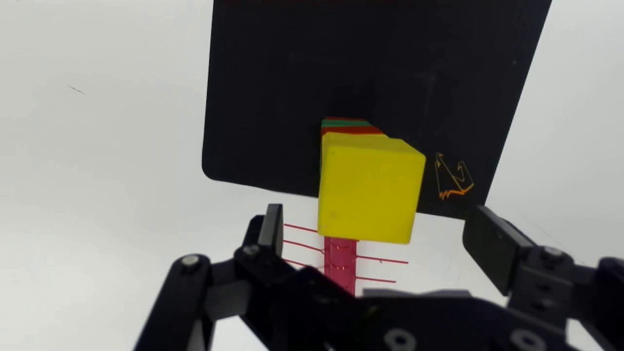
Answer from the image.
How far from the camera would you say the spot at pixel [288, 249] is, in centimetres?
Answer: 48.0 cm from the camera.
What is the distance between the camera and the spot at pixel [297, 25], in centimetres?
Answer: Roughly 40.1 cm from the viewpoint.
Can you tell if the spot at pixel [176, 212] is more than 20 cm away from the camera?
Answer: yes
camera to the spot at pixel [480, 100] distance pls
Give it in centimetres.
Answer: Approximately 41.8 cm.
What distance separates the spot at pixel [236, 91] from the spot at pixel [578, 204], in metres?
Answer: 0.447 m
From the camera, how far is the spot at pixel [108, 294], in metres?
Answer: Maybe 0.508 m.
